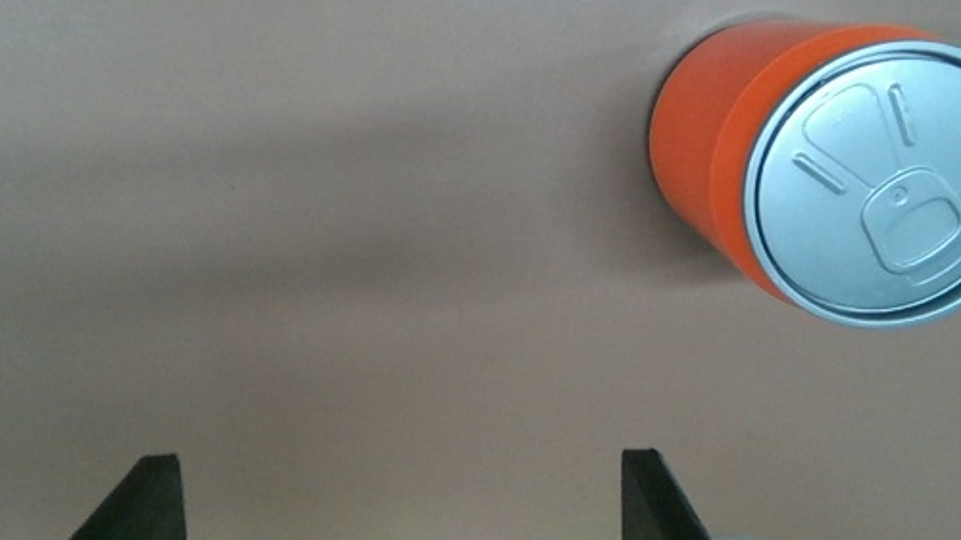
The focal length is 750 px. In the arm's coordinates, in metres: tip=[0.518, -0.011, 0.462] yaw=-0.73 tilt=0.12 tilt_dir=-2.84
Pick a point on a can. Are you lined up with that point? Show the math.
Can: at (860, 164)
Spot straight below the gripper: (469, 139)
Error right in the image ≈ 0.224 m
Error up in the image ≈ 0.017 m, ignoring height (the point only appears below the landing spot because of the viewpoint)
Image right, in the arm's axes = (cos(yaw), sin(yaw)) = (cos(-0.73), sin(-0.73)) = (0.745, -0.667)
Image up, in the arm's axes = (-sin(yaw), cos(yaw)) = (0.667, 0.745)
Move = error right × image right + error up × image up = 0.224 × (0.745, -0.667) + 0.017 × (0.667, 0.745) = (0.178, -0.137) m
New position = tip + move = (0.518, -0.011) + (0.178, -0.137) = (0.696, -0.148) m
Length of the move = √(0.178² + (-0.137)²) = 0.225 m
Lined up (within 0.02 m)? 0.225 ≥ 0.02, so no
